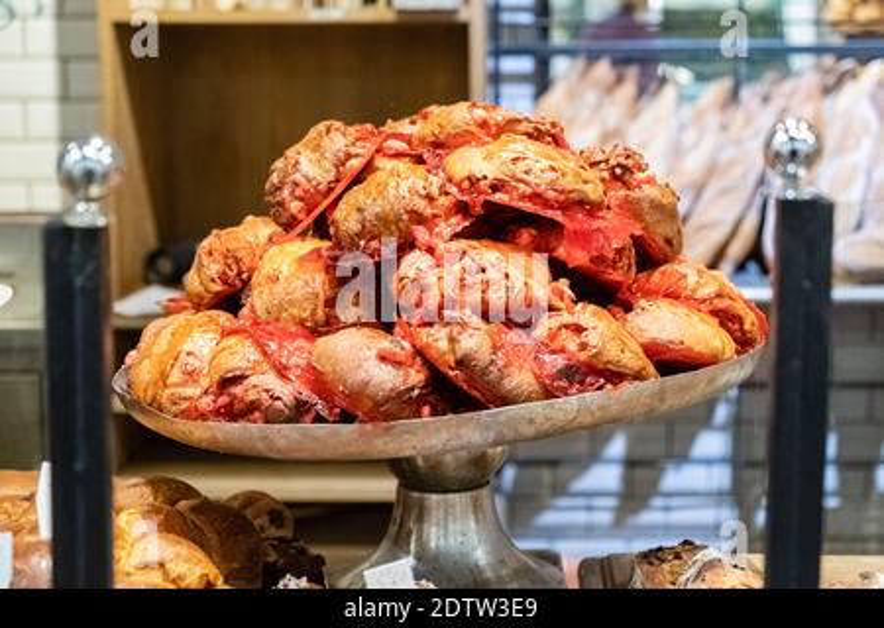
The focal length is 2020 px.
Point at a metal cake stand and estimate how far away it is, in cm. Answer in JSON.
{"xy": [448, 468], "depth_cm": 156.4}
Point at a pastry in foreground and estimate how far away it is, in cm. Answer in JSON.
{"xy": [586, 352], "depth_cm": 146.0}
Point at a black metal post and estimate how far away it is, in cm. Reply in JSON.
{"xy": [79, 367], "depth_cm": 118.7}
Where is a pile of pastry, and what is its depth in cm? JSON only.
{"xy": [439, 279], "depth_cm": 144.8}
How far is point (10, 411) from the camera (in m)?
1.489
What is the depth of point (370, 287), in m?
1.515
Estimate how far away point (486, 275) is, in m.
1.457
